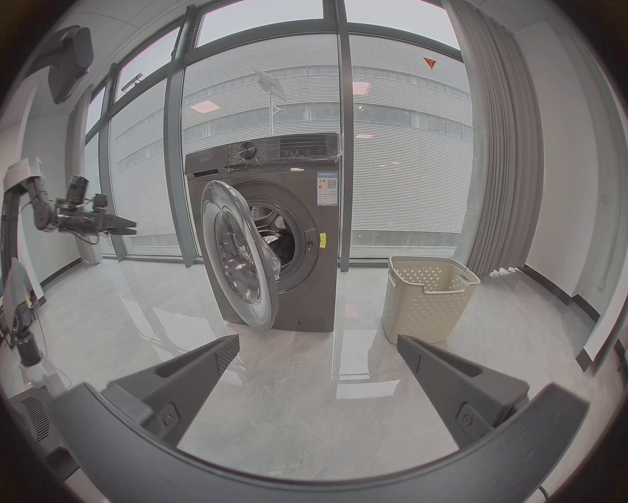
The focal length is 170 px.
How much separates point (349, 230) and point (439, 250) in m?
0.872

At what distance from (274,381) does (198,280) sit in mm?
1068

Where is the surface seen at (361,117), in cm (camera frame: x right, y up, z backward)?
(31.7, 90.0, -94.7)

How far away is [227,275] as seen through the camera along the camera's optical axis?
2.072 feet

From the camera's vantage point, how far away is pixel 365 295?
105.1 centimetres

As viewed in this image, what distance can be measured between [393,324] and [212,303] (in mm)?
1046

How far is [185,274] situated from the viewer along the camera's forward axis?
1.298 metres

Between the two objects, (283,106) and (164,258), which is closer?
(283,106)

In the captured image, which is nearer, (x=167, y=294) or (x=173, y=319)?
(x=173, y=319)

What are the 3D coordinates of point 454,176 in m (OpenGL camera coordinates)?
(1.097, 0.581, -1.029)

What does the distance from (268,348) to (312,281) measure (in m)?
0.382

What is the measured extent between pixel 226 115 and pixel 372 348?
1.842 metres

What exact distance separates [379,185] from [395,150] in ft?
0.911

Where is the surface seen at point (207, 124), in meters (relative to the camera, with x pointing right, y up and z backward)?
(-0.892, 1.056, -1.071)

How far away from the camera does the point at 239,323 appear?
81.1 cm

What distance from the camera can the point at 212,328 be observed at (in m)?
0.772

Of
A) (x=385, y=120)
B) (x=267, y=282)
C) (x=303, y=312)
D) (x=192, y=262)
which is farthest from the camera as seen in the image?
(x=192, y=262)

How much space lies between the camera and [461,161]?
3.188 feet

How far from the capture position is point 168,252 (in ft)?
5.144

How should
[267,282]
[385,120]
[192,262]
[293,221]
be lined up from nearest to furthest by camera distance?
[267,282] → [293,221] → [385,120] → [192,262]

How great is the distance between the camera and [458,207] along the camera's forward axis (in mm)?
1120

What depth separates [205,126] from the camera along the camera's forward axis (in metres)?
1.076

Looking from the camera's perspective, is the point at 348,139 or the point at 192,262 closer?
the point at 348,139
